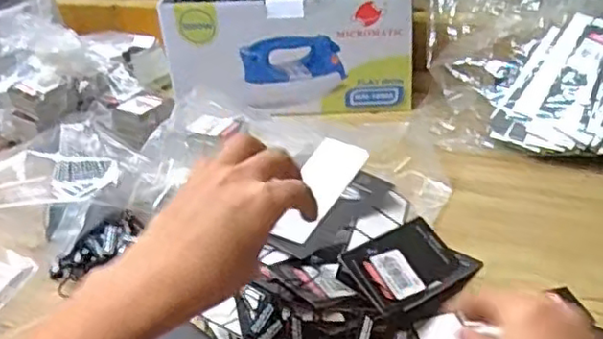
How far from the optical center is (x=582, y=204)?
55.7 cm

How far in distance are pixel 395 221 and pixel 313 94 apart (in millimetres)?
292

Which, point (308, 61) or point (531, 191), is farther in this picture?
point (308, 61)

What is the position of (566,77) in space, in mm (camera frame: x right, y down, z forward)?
(253, -88, 616)

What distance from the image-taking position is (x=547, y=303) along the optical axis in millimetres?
287

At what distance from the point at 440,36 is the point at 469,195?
219 mm

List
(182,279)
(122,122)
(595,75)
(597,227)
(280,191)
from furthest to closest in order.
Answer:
(122,122), (595,75), (597,227), (280,191), (182,279)

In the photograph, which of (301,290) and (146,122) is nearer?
(301,290)

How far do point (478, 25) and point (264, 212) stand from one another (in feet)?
1.553

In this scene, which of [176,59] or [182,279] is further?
[176,59]

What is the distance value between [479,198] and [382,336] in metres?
0.216

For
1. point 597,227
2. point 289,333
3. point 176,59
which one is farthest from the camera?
point 176,59

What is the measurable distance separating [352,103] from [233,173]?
0.426 m

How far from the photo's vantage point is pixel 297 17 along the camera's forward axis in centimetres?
69.4

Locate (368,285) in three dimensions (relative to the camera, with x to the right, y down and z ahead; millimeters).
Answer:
(44, 75, 421)

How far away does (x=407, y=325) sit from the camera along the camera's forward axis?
0.432 metres

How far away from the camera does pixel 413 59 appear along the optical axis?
2.373 feet

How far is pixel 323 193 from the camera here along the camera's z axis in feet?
1.635

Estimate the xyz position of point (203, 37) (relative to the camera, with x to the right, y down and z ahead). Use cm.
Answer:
(-10.5, -14.1, 71.8)

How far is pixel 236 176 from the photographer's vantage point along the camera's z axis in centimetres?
33.9

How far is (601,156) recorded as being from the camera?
58.8 cm

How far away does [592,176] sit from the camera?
0.596m

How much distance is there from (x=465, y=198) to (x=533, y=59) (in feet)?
0.580
